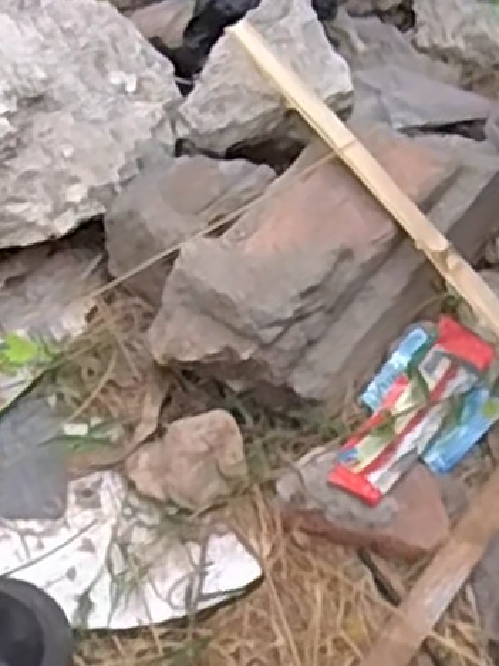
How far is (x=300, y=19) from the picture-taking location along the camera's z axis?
3.394ft

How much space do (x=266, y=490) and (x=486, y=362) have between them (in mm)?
233

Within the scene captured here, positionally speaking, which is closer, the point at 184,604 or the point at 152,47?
the point at 184,604

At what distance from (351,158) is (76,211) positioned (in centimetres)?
24.9

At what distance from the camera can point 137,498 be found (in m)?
0.900

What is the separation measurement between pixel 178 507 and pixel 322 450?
5.11 inches

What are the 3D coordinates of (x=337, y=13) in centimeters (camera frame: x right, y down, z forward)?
(10.1, -36.7, 120.2)

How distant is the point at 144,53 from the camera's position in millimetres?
1049

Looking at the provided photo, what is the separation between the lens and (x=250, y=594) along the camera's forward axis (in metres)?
0.867

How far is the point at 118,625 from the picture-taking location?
845mm

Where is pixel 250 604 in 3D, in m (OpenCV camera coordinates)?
(0.001, 0.211, 0.862)

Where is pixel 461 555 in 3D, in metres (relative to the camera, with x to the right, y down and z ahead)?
(0.167, 0.174, 0.859)

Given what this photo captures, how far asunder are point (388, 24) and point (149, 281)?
1.518 ft

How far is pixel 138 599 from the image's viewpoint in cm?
85.4

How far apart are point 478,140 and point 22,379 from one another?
0.503 m

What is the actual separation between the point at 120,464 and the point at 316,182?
292mm

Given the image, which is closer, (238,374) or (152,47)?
(238,374)

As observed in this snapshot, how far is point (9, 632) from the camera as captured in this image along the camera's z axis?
803 mm

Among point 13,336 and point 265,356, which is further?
point 13,336

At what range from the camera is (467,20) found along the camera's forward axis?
3.753 feet

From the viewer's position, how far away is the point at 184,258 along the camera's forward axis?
868 millimetres
